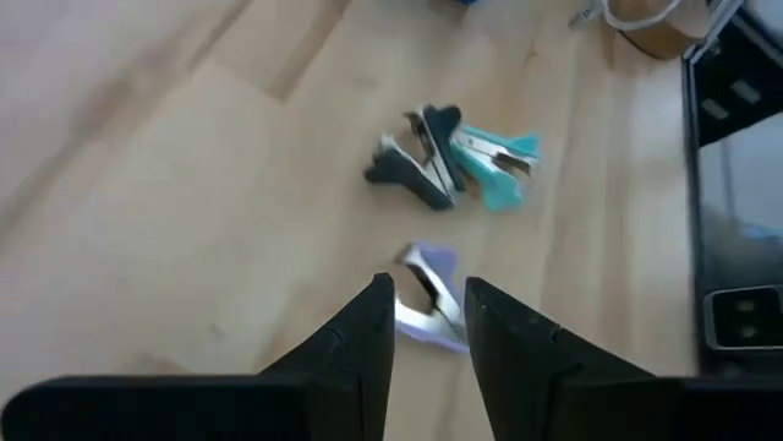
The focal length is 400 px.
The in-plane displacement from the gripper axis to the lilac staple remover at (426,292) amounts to 6 millimetres to the right and 48 millimetres down.
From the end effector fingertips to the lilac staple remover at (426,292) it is 98 millimetres.
